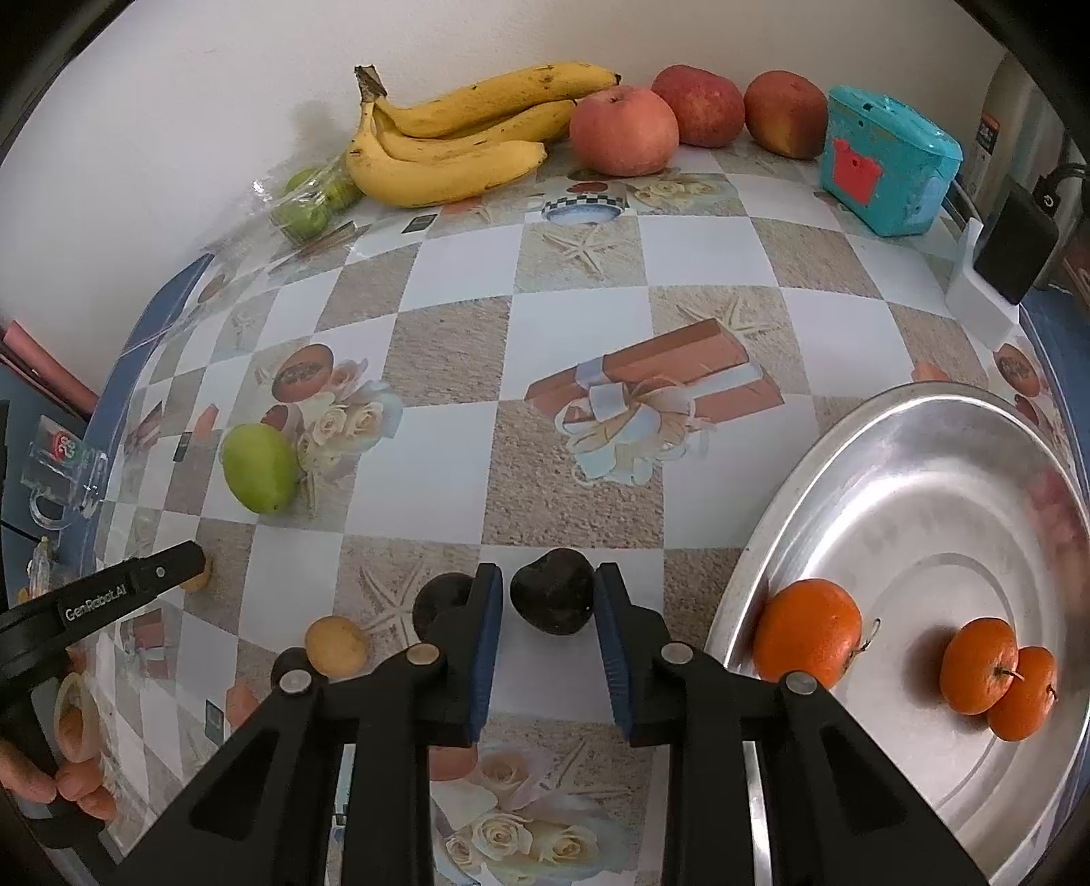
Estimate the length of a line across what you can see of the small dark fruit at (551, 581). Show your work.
Actual size ≈ 2.7 cm
Opposite edges: (551, 550), (551, 634)
Size in pixels = 634 - 550 = 84 px
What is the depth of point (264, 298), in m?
0.263
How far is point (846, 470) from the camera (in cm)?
11.0
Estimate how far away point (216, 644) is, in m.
0.161
